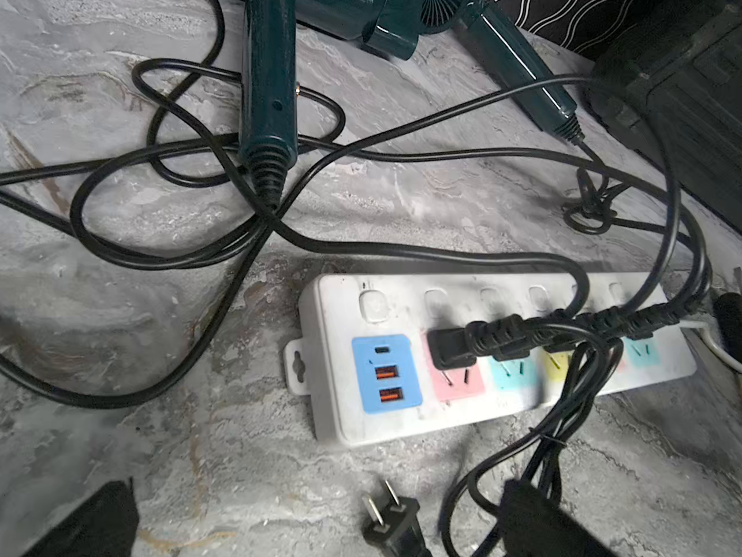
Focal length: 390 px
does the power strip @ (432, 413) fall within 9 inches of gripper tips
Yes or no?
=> Yes
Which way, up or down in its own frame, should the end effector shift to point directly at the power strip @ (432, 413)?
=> Down
